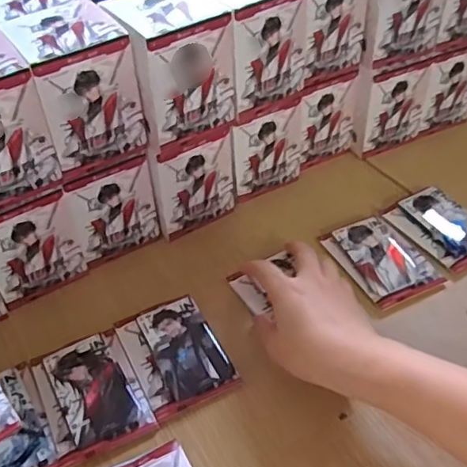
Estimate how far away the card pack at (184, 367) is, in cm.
46.8
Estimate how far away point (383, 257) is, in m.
0.519
